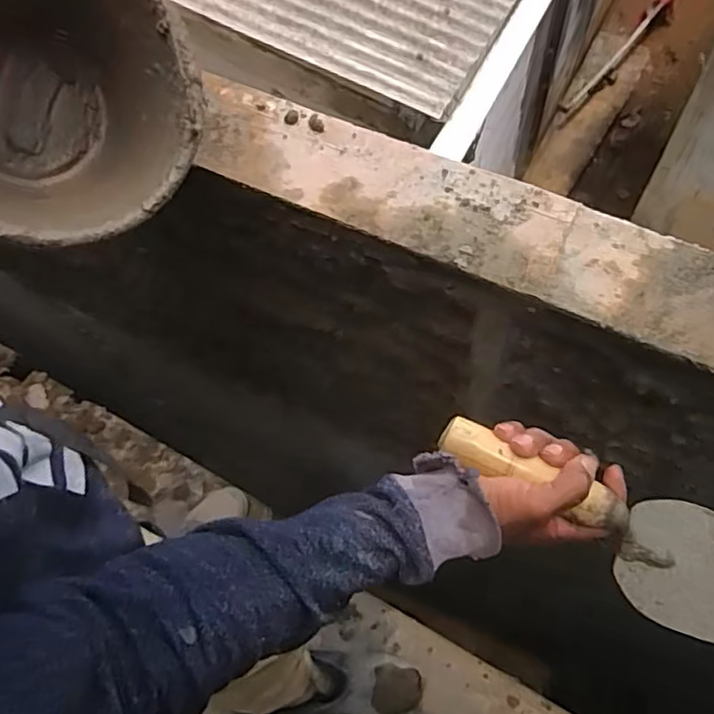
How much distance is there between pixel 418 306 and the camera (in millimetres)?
716

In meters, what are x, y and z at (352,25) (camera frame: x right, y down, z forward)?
(-0.009, -1.084, 2.058)

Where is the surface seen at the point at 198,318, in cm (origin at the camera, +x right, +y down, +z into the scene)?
(-28.8, -7.0, 118.4)

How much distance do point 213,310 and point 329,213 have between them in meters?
0.525

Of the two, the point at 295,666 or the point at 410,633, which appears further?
the point at 410,633

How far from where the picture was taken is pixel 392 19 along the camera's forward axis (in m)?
2.056

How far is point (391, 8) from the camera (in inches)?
81.49

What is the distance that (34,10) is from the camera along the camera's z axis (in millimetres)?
625

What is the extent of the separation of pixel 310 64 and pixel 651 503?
6.289 ft

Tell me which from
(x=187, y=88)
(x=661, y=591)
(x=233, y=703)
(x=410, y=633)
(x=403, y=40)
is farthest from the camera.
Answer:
(x=403, y=40)

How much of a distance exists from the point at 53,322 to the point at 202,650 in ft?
5.497

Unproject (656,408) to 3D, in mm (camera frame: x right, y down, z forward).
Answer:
(335, 58, 675)

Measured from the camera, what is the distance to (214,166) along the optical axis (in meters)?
0.678

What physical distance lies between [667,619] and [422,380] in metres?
0.525

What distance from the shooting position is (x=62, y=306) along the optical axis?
5.479ft

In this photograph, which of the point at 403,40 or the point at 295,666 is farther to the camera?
the point at 403,40

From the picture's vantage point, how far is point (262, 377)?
1338 millimetres

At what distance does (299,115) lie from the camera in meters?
0.684

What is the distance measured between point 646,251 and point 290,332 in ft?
1.895

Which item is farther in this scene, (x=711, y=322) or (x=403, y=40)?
(x=403, y=40)

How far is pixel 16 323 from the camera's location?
187.5 cm

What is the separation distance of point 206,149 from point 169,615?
494mm

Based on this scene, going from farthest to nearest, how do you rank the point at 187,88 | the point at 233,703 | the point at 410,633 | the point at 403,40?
the point at 403,40, the point at 410,633, the point at 233,703, the point at 187,88
